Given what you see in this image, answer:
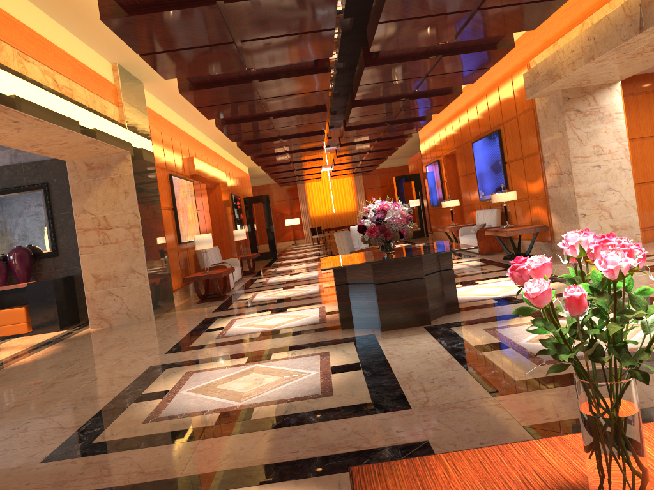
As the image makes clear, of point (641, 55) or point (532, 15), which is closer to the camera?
point (532, 15)

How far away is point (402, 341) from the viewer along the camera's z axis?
5.29 metres

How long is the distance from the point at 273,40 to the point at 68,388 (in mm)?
4140

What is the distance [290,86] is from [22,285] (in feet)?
18.0

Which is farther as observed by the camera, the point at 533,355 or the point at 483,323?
the point at 483,323

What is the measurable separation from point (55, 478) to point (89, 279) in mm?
6361

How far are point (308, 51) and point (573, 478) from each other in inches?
245

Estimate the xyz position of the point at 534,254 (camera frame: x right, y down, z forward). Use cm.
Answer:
(396, 62, 1079)

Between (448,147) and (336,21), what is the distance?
8476 millimetres

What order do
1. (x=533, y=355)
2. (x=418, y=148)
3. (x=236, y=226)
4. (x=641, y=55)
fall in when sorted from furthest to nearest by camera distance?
1. (x=418, y=148)
2. (x=236, y=226)
3. (x=641, y=55)
4. (x=533, y=355)

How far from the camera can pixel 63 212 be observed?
10120 mm

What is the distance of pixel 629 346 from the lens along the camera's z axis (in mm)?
4123

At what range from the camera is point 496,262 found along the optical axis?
10423mm

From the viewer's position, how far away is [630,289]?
4.09ft

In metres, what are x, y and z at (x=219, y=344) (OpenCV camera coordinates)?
(-1.21, 1.37, 6.34)

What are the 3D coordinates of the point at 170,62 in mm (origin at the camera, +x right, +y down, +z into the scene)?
(-1814, -1855, 6573)

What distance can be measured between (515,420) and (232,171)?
1892 cm

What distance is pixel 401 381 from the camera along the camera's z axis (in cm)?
406

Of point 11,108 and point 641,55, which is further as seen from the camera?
point 641,55

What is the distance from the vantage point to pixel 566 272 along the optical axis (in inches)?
316

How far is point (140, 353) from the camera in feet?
21.2

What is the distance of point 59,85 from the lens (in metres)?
6.96

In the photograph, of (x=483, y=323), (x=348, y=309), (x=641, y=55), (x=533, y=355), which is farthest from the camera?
(x=641, y=55)
